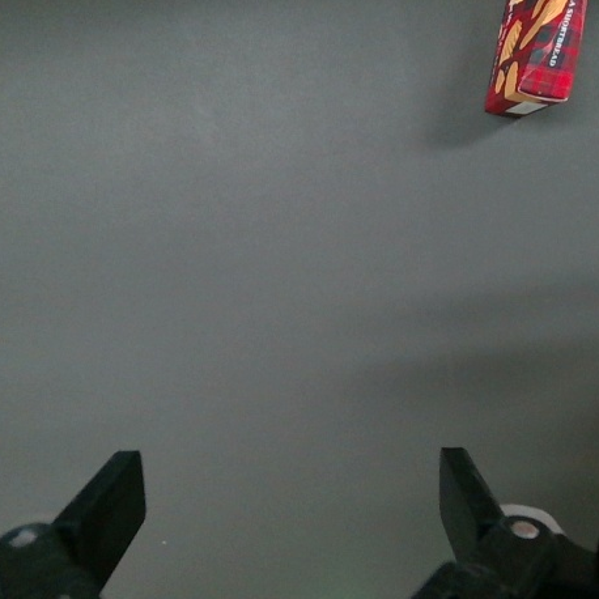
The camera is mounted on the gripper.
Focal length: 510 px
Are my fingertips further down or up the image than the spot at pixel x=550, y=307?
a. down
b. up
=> a
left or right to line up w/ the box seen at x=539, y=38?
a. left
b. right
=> b
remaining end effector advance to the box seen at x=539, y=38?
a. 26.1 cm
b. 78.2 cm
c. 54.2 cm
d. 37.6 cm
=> a
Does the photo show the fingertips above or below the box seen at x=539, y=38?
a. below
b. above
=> a
